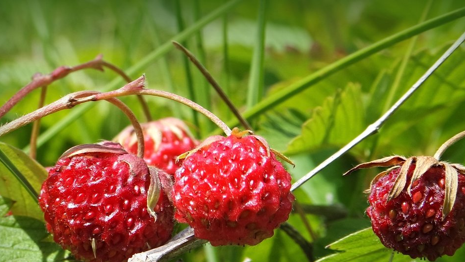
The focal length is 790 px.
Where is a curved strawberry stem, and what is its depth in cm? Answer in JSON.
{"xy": [142, 90], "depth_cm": 8.9}
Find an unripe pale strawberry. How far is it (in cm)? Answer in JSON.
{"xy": [160, 142], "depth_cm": 10.7}
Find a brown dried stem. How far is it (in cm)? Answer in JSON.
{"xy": [52, 77], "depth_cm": 10.5}
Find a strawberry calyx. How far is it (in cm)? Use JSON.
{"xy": [421, 171], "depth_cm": 8.6}
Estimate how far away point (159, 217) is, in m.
0.090
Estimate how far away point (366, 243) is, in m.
0.095
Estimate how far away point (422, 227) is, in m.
0.086
